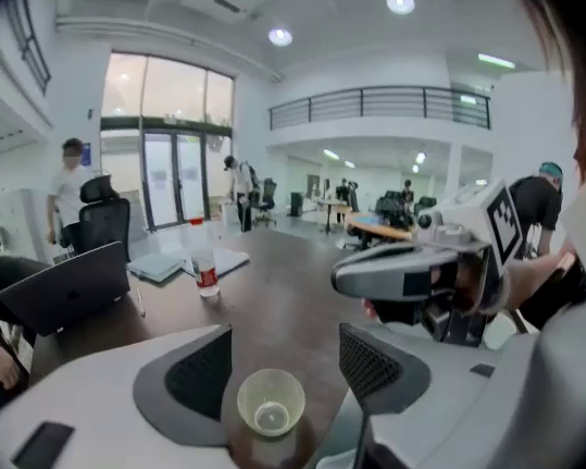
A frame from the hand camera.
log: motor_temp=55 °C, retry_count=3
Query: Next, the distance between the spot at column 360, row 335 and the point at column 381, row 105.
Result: 4.89 metres
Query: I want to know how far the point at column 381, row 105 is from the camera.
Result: 3.16 metres
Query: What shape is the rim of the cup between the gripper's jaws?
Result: The cup's rim is round.
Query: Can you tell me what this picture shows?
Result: A gripper's wide-angle view of a dark table holding a cup, a bottle, a laptop and some papers, with people around a bright, high-ceilinged office.
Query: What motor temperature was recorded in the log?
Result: The log recorded a motor temperature of 55 °C.
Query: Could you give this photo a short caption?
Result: Gripper at work in a busy office
